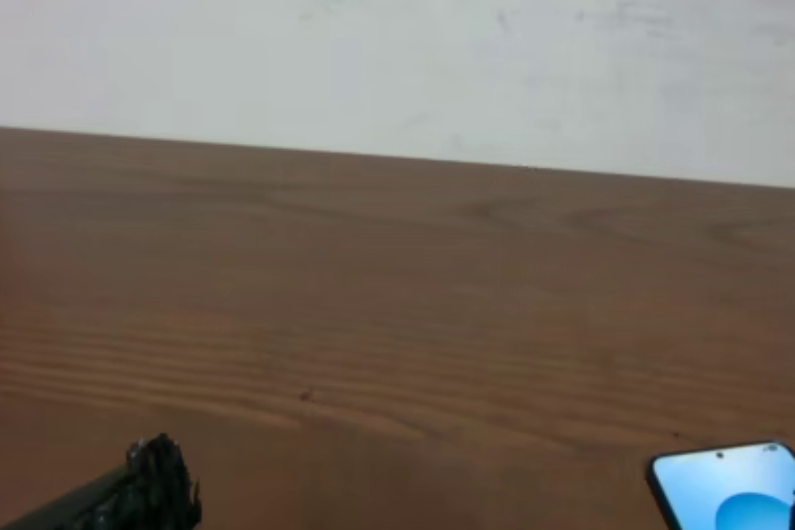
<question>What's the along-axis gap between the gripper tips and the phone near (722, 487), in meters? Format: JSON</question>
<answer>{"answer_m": 0.153}</answer>
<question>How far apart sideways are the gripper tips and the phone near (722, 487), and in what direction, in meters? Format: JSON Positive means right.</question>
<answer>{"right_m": 0.107}</answer>
